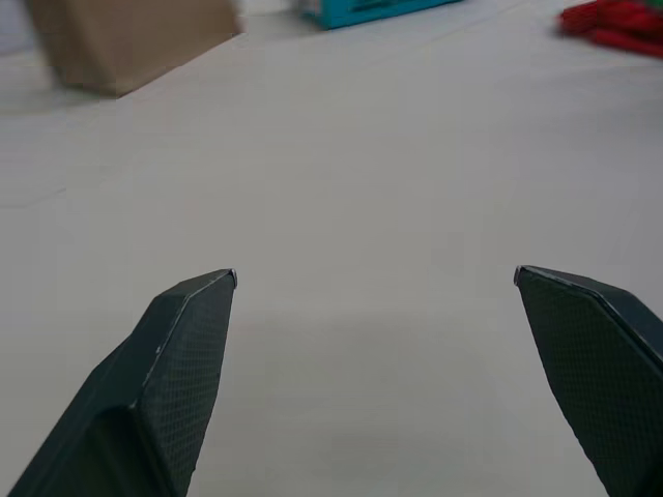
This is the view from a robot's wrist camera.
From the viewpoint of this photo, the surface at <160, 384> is six centimetres away.
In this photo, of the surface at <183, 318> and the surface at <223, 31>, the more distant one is the surface at <223, 31>.
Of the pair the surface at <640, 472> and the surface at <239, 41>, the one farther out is the surface at <239, 41>.
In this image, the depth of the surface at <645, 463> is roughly six centimetres.
